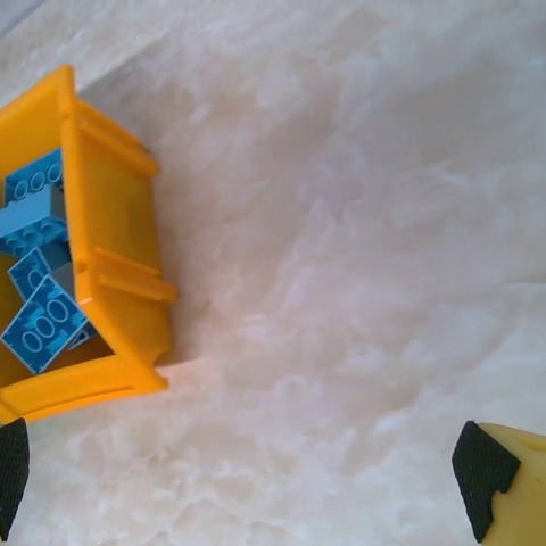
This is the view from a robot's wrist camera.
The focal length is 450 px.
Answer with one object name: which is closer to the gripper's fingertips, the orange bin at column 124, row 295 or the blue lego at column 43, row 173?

the orange bin

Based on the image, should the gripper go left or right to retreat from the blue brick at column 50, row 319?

right

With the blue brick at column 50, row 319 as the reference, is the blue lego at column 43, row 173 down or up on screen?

up

